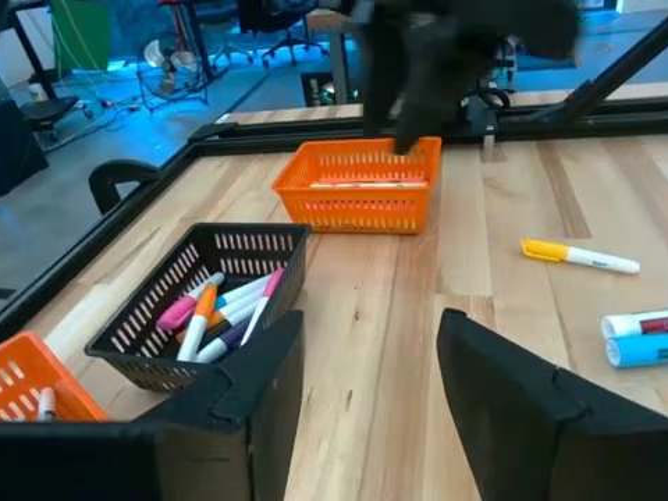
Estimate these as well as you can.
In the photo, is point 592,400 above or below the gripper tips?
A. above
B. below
B
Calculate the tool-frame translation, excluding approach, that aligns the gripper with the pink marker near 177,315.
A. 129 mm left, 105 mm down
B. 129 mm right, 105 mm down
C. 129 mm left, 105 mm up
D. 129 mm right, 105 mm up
A
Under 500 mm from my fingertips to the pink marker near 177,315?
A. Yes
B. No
A
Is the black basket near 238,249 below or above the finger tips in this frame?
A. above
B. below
A
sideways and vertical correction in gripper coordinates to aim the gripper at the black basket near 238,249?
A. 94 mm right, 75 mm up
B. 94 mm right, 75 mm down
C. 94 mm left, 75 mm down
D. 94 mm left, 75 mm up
C
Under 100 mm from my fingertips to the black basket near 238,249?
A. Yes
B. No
B
